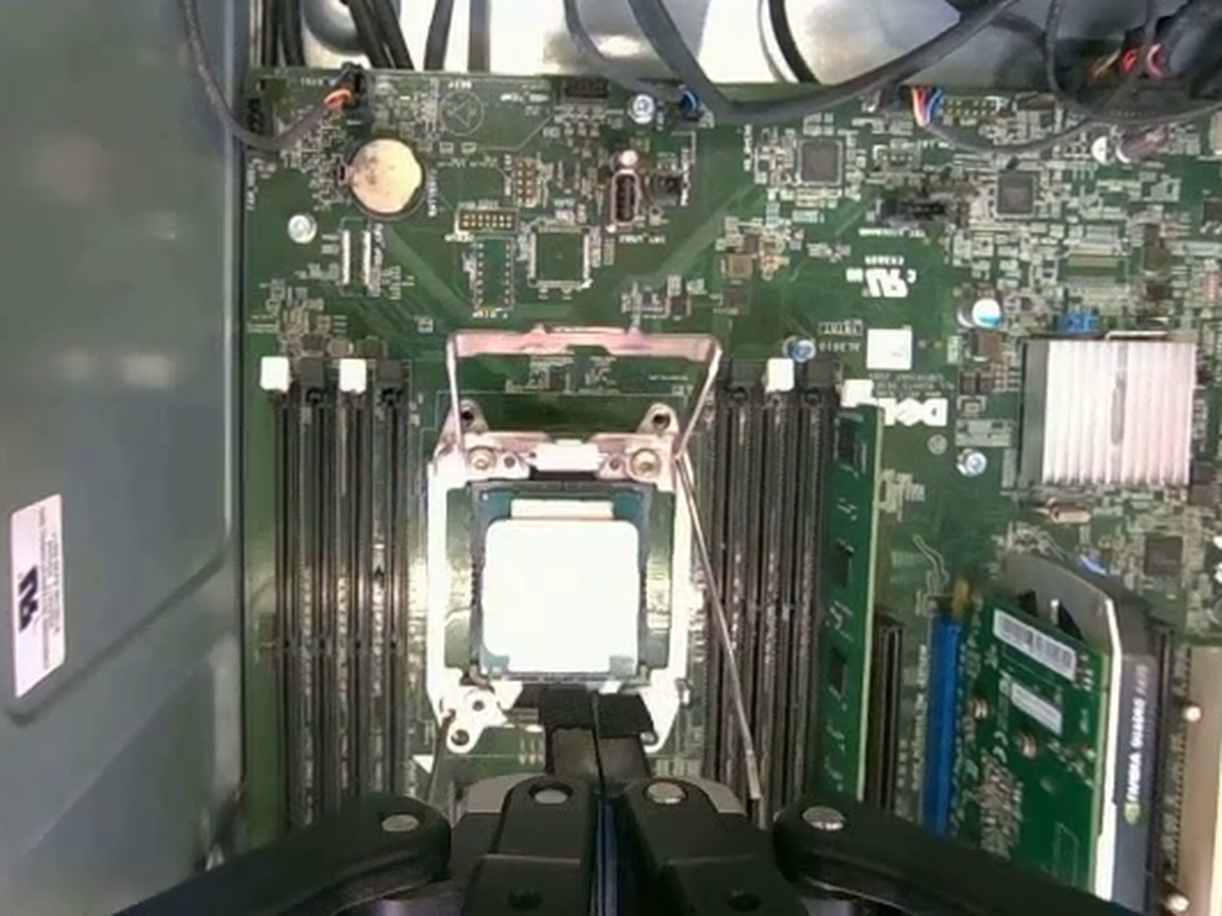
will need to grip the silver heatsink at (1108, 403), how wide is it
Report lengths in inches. 1.9 in
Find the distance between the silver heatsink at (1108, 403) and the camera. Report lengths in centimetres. 26.0 cm
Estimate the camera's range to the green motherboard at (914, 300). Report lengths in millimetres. 266 mm
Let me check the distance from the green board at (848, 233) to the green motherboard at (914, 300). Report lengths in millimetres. 28 mm
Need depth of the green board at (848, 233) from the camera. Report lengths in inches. 10.4 in
